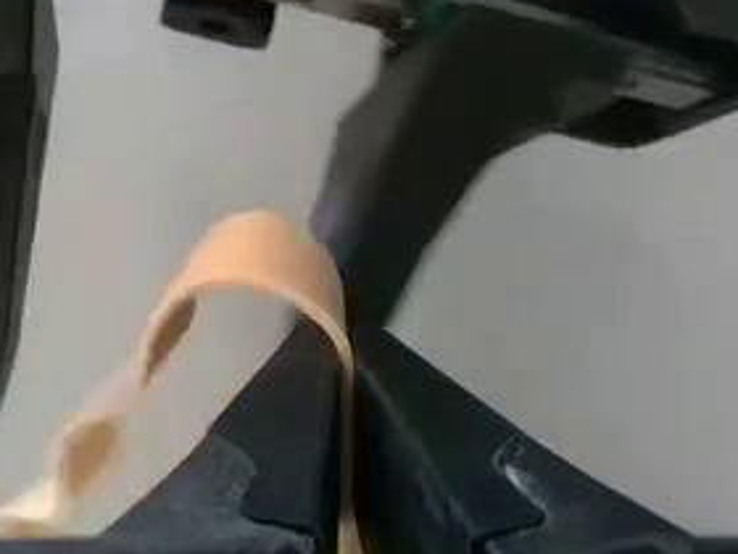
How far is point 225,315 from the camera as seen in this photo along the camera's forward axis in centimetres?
31.9

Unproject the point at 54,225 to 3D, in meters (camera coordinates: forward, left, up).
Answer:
(0.332, 0.128, 0.021)

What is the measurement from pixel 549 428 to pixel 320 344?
0.725ft

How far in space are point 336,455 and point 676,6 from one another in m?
0.087

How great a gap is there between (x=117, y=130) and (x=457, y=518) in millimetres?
318

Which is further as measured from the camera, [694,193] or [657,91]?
[694,193]

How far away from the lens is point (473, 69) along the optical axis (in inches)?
4.90

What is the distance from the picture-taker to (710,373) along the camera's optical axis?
315 mm

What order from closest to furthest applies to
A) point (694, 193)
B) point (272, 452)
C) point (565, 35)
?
point (272, 452), point (565, 35), point (694, 193)

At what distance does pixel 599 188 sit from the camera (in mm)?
344

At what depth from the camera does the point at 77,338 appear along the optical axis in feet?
1.027

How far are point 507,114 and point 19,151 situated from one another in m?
0.071

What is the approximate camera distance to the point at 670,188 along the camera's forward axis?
0.345 m

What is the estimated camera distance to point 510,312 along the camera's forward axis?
0.322m

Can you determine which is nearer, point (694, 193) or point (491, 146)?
point (491, 146)

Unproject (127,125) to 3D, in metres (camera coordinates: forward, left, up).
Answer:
(0.351, 0.103, 0.065)

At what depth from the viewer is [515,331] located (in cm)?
31.9
